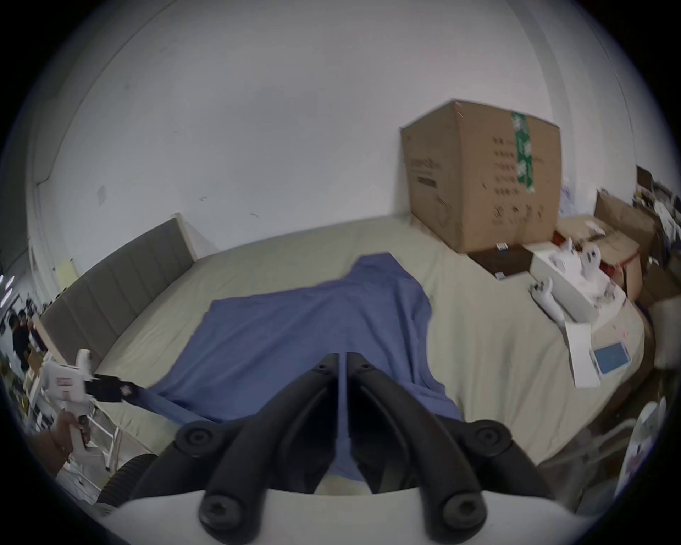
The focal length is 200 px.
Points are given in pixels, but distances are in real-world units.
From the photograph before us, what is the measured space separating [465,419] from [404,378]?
0.388 ft

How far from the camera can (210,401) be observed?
0.931 ft

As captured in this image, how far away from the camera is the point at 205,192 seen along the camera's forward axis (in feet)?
3.413

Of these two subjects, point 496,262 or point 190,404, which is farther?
point 496,262

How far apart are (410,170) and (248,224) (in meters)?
0.997

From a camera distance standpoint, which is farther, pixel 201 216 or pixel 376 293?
pixel 201 216

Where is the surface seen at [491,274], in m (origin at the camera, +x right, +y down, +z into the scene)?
(0.421, 0.005, 0.460)

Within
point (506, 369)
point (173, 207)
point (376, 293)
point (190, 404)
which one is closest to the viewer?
point (506, 369)

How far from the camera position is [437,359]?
0.302 metres

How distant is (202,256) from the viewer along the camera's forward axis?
4.125 ft

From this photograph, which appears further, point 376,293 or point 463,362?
point 376,293

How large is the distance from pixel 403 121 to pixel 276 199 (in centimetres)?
85.9

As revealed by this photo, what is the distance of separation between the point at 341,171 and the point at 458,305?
92.1 centimetres

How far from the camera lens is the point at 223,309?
576 mm

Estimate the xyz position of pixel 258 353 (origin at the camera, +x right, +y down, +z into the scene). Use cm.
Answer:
(-17.8, 17.5, 39.2)

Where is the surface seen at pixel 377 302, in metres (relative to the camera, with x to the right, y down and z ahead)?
(0.087, 0.070, 0.463)

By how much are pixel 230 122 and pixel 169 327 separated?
1.114 metres

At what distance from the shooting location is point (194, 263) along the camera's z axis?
120.5 cm

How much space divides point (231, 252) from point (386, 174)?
40.59 inches

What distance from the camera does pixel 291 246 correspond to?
0.961 m

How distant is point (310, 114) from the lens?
854 millimetres

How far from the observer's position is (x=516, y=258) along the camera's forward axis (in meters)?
0.489

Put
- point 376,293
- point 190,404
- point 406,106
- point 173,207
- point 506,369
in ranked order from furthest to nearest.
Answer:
1. point 173,207
2. point 406,106
3. point 376,293
4. point 190,404
5. point 506,369
